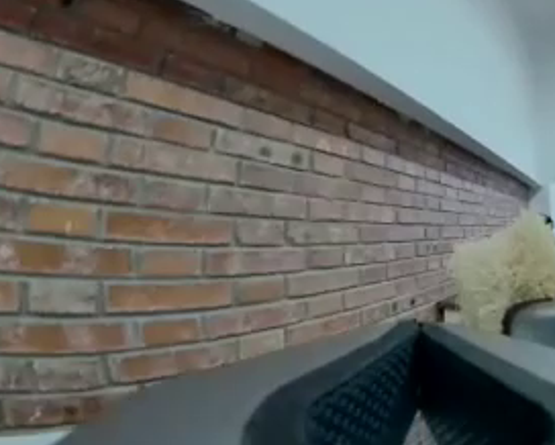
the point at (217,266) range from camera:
652 mm
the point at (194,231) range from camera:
627 mm
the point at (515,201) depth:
1859 mm
